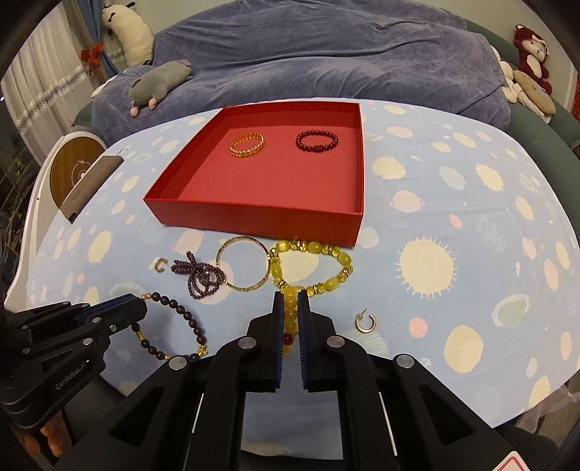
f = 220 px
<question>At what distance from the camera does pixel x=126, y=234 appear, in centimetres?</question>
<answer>I'd estimate 27.1 centimetres.</answer>
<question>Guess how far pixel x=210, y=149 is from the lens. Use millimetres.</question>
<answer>Approximately 338 millimetres.</answer>
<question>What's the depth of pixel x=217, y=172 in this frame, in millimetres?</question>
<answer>It's 307 millimetres away.</answer>
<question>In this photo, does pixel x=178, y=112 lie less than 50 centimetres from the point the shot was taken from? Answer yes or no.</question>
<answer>no</answer>
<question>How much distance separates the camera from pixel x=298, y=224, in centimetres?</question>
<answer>About 20.0 centimetres.</answer>
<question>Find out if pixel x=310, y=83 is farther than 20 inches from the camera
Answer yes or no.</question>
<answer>yes</answer>
